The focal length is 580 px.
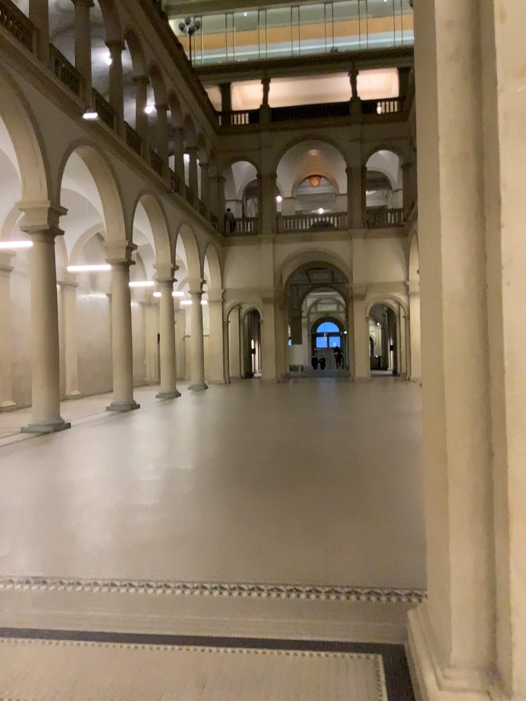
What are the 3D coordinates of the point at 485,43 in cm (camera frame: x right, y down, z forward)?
(82, -110, 214)

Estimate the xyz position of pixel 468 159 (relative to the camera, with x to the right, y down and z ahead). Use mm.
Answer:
(804, -717, 2268)

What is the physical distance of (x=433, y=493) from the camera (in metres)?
2.47

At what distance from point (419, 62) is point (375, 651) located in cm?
289

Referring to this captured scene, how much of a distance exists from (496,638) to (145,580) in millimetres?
2529

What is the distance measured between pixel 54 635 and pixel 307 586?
5.14ft

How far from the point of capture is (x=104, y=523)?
5.00 m

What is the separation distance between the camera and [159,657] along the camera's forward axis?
2992mm

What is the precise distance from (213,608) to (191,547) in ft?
3.40

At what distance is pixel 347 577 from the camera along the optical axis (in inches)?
156

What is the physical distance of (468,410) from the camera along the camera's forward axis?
2318mm

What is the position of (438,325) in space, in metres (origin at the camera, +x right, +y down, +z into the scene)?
(0.73, -0.07, 2.42)

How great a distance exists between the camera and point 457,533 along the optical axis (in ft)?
7.62

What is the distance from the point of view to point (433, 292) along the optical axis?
2.42 meters

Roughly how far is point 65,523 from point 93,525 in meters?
0.24

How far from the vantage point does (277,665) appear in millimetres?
2879

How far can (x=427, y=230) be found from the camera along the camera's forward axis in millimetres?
2404
